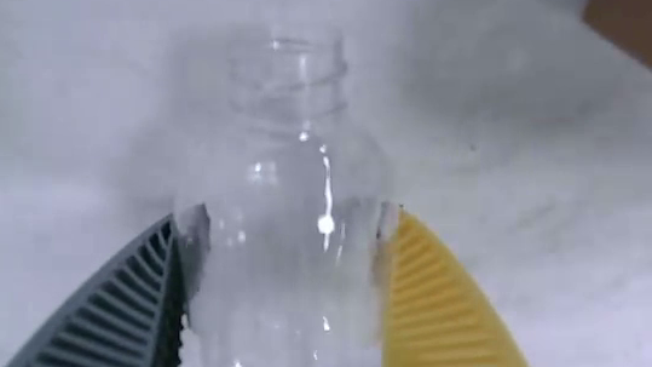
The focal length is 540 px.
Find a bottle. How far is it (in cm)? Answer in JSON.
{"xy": [293, 182], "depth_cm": 13.0}
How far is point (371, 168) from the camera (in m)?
0.130
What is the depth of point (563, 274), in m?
0.134
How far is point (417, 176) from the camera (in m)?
0.122
